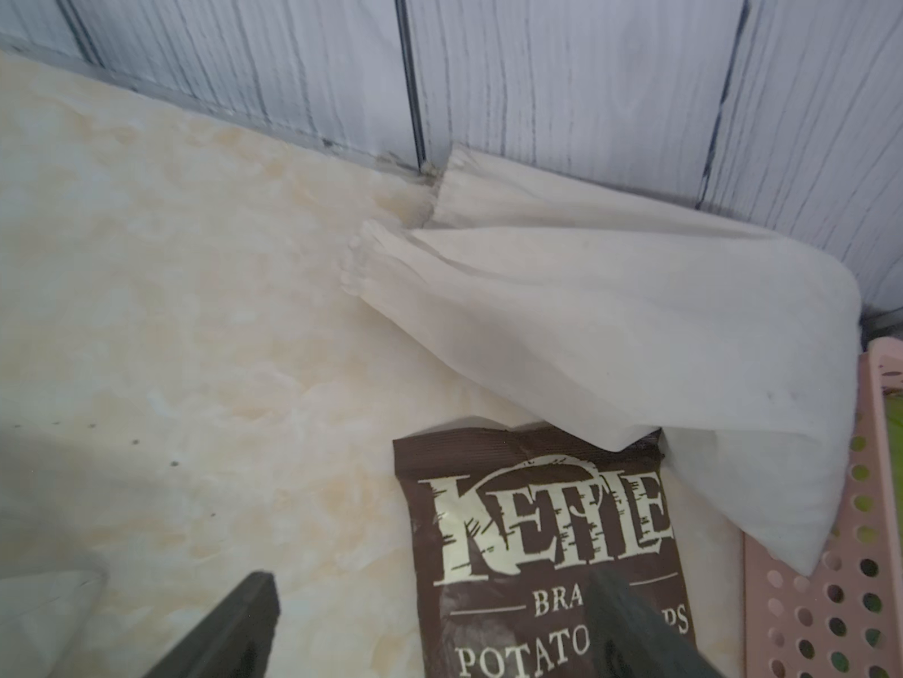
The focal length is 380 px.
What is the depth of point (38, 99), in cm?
23.1
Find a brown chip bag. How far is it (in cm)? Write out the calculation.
Pixel: (531, 507)
Endpoints: (415, 568), (672, 530)
Span in the image = √((672 − 415)² + (568 − 530)²) = 260 px
Actual span ≈ 14.8 cm
Distance from the camera = focal length × actual span / span in the image = 380 × 14.8 / 260 = 21.6 cm
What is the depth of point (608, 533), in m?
0.208
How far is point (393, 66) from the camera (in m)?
0.217
